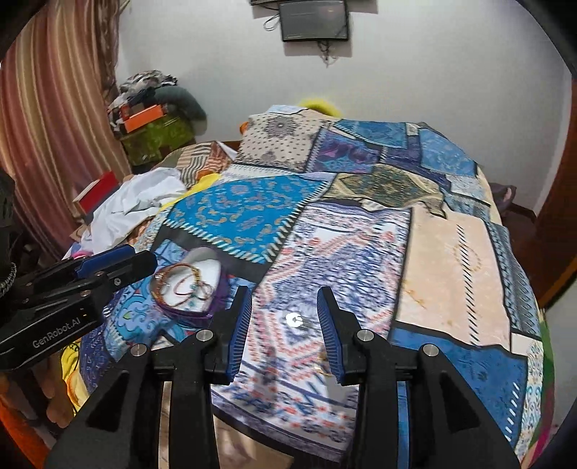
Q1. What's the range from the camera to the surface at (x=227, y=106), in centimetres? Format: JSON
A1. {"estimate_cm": 141.3}

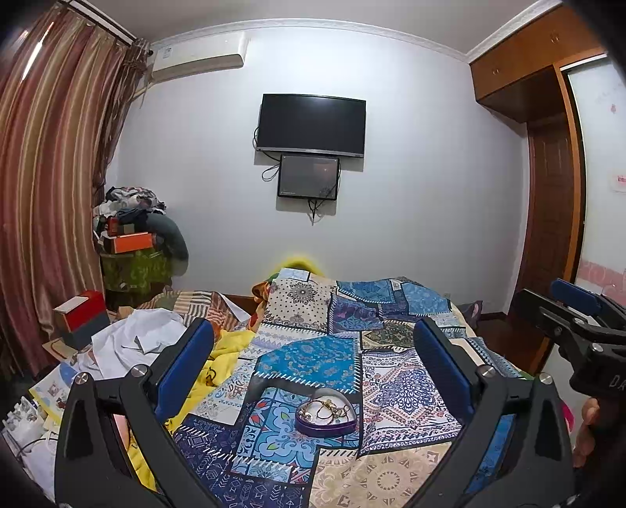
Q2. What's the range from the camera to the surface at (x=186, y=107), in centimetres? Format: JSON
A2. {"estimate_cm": 146.8}

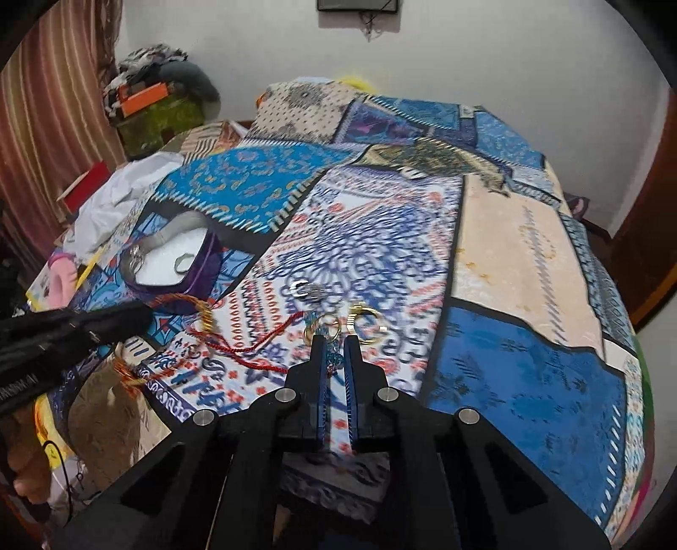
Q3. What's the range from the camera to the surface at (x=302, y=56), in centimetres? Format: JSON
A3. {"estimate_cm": 102.5}

